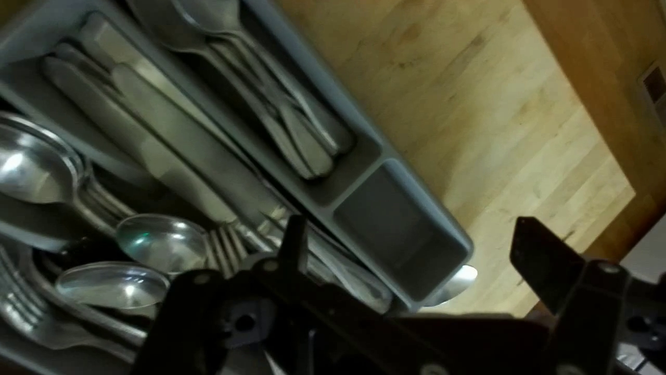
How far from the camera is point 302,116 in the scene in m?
0.257

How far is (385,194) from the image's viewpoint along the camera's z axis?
308 mm

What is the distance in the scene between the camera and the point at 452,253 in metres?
0.313

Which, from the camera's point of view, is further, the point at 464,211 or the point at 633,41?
the point at 633,41

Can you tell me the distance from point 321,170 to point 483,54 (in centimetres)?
17.0

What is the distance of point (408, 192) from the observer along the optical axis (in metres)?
0.301

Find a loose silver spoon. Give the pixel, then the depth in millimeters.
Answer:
(458, 284), 337 millimeters

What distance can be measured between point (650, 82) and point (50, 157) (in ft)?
6.797

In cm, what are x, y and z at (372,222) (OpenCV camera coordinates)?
(2.9, 2.8, 31.5)

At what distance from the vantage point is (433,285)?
0.308 meters

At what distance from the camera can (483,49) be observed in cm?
31.3

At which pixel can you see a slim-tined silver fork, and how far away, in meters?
(226,249), 0.247 meters

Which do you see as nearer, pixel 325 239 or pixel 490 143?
pixel 325 239

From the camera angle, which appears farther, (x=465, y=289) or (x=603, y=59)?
(x=603, y=59)

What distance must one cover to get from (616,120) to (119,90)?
6.216 feet

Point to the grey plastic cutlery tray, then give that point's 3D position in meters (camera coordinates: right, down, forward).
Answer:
(321,80), at (-0.009, -0.069, 0.244)

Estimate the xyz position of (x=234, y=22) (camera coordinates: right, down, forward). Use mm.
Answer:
(-59, -96, 220)

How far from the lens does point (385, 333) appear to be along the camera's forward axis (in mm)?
80

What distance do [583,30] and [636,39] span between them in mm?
282

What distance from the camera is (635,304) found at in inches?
4.34
